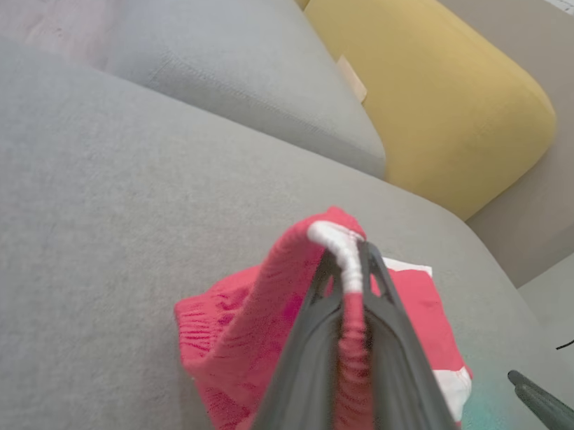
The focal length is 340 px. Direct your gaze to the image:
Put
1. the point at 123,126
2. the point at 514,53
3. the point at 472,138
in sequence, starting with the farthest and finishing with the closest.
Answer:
the point at 514,53 → the point at 472,138 → the point at 123,126

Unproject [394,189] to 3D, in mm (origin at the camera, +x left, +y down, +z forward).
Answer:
(-190, -47, 587)

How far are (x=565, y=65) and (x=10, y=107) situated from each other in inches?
45.66

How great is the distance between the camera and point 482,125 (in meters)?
0.706

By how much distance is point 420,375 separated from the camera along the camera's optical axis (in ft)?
0.192

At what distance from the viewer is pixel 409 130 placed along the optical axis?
849mm

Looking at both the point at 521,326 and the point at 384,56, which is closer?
the point at 521,326

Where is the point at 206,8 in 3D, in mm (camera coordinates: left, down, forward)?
(154, -402, 702)

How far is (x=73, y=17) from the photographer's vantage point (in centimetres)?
112.5

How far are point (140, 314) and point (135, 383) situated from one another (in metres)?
0.038

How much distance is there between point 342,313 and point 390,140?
88.8cm

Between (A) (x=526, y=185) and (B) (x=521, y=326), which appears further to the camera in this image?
(A) (x=526, y=185)

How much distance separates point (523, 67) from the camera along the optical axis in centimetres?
92.4

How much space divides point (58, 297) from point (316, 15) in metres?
1.523

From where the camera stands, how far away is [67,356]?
178 mm

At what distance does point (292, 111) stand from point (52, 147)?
459mm

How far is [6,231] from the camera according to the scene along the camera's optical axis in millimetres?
203

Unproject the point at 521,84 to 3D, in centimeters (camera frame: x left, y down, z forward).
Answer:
(-51.3, -29.3, 67.8)

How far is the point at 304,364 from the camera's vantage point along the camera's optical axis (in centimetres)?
6.5

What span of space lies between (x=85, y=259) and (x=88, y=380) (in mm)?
68

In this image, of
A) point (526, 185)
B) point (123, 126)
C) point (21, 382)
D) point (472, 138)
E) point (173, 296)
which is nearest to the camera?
point (21, 382)

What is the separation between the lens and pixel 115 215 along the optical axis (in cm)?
24.3

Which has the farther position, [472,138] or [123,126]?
[472,138]
